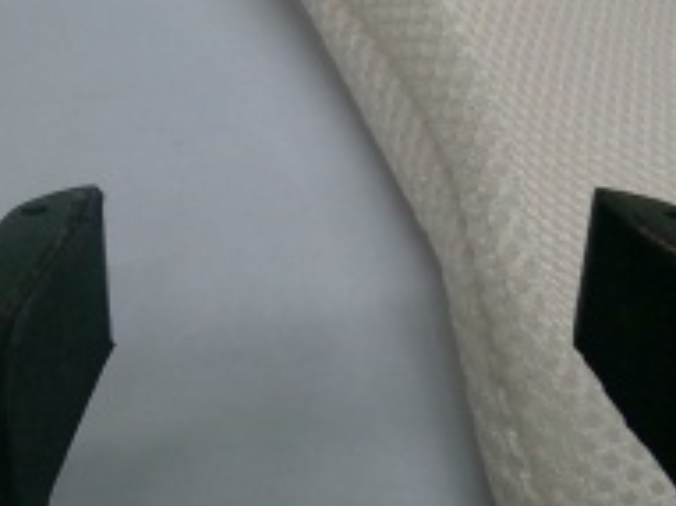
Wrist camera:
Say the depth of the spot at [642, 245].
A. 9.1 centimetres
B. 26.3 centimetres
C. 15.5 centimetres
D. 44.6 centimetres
A. 9.1 centimetres
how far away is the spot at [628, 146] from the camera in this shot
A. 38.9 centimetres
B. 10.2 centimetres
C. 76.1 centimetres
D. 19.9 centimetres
D. 19.9 centimetres
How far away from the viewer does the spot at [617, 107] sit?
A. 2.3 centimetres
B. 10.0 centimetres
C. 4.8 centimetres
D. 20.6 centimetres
D. 20.6 centimetres
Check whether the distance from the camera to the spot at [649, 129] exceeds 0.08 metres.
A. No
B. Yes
B. Yes
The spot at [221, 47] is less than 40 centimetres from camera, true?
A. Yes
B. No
A. Yes
